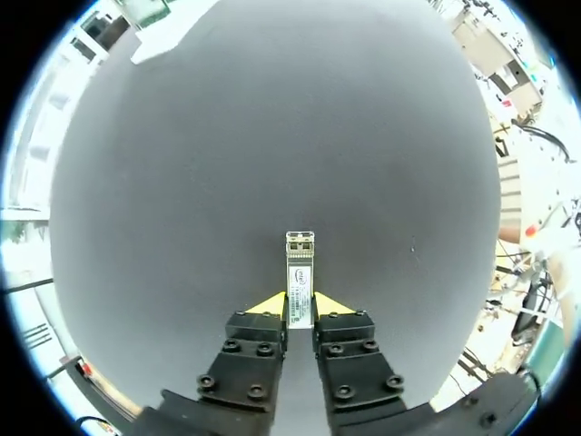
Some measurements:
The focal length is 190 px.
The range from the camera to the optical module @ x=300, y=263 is one hundred one millimetres.
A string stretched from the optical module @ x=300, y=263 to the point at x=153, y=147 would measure one hundred thirty-seven millimetres.
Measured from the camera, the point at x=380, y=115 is one hundred ten millimetres away.
